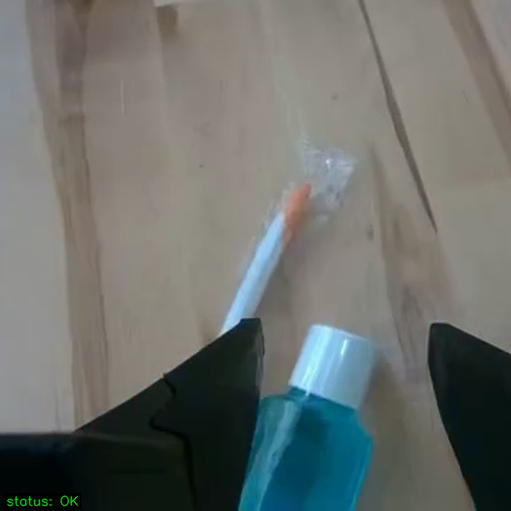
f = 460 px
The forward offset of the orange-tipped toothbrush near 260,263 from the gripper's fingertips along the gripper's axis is 5 centimeters.
